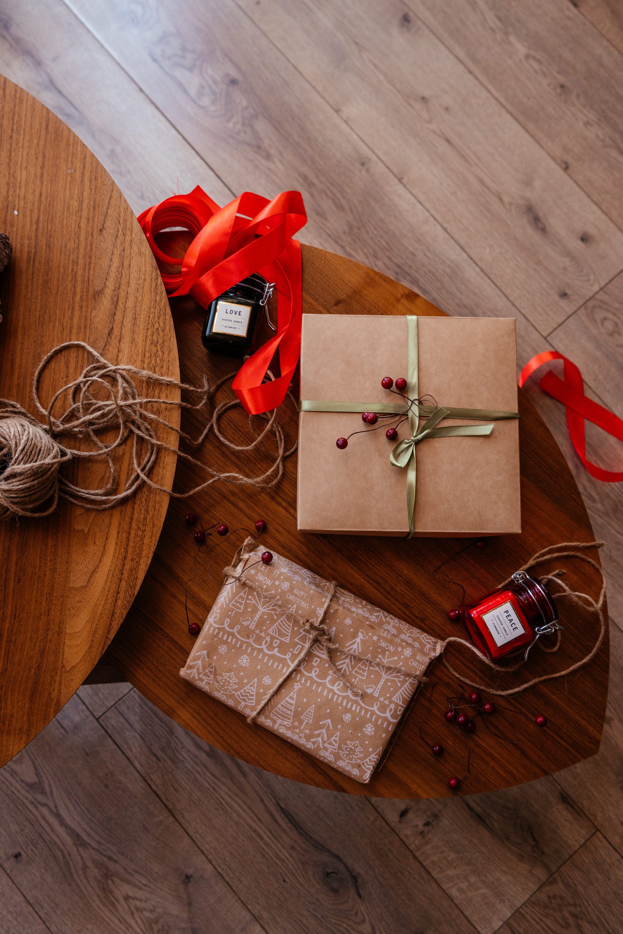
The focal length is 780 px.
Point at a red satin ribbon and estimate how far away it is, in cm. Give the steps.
Position in the image: (231, 263)
Endpoints: (198, 187), (284, 396)
Size in the image = √((284 - 198)² + (396 - 187)²) = 226 px
True size ≈ 21.9 cm
Distance from the camera = focal length × true size / size in the image = 780 × 21.9 / 226 = 75.6 cm
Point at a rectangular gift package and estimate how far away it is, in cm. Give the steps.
Position in the image: (309, 661)
Endpoints: (214, 603), (401, 716)
Size in the image = √((401 - 214)² + (716 - 603)²) = 218 px
True size ≈ 20.4 cm
Distance from the camera = focal length × true size / size in the image = 780 × 20.4 / 218 = 73.0 cm
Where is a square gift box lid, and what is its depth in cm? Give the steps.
Position in the image: (441, 462)
Endpoints: (338, 315), (473, 533)
Size in the image = √((473 - 338)² + (533 - 315)²) = 256 px
True size ≈ 23.8 cm
Distance from the camera = focal length × true size / size in the image = 780 × 23.8 / 256 = 72.5 cm
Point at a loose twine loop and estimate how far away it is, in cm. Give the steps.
Position in the image: (558, 596)
Endpoints: (483, 689), (602, 542)
Size in the image = √((602 - 483)² + (689 - 542)²) = 189 px
True size ≈ 18.6 cm
Distance from the camera = focal length × true size / size in the image = 780 × 18.6 / 189 = 76.8 cm
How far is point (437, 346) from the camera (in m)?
0.73
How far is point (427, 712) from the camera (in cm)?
73.8
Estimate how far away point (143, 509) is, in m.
0.70
